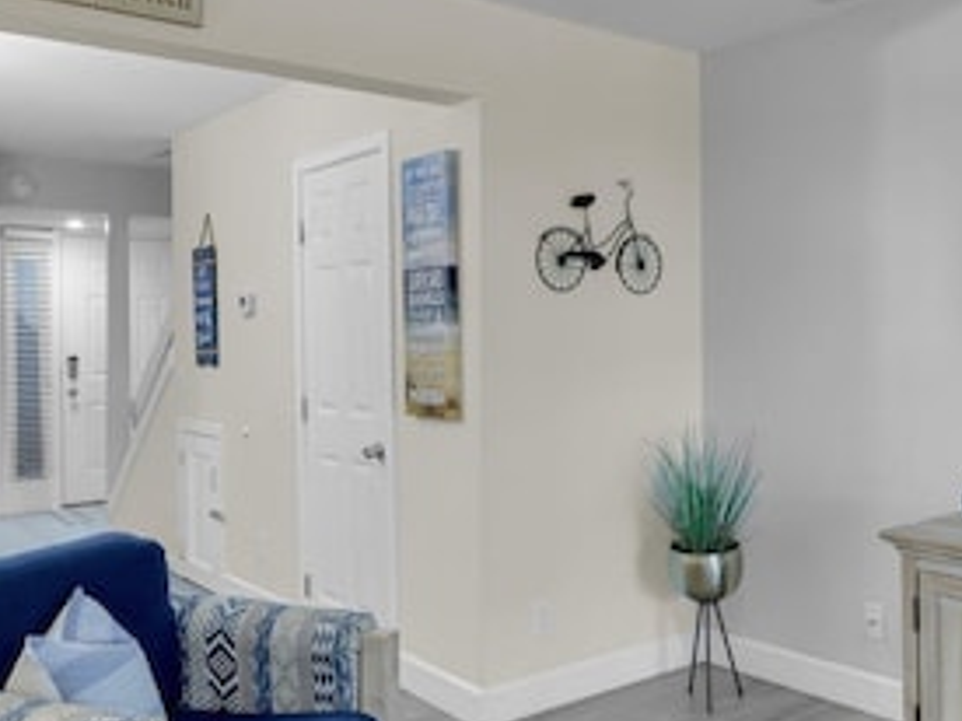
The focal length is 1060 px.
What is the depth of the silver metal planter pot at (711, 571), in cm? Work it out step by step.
Endpoints: (671, 572), (743, 572)
True span: about 24.5 cm
Span in the image = 743 - 671 = 72 px
Distance from the camera = focal length * true span / span in the image = 1060 * 24.5 / 72 = 360.7 cm
